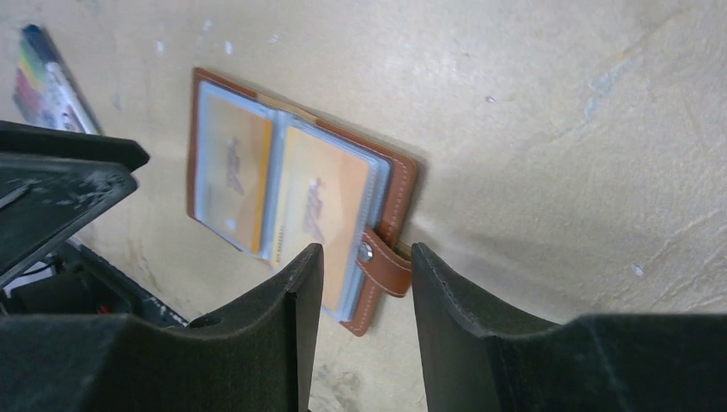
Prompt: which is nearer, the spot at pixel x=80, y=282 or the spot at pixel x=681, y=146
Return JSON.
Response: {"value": "spot at pixel x=681, y=146"}

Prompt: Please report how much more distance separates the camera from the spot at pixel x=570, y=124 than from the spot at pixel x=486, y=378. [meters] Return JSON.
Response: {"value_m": 0.073}

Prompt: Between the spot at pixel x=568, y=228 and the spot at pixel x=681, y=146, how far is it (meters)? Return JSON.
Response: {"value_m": 0.042}

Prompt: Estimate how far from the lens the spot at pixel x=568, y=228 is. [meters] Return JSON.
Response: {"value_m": 0.137}

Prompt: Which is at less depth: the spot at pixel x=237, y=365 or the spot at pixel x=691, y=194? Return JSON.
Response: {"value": "spot at pixel x=237, y=365"}

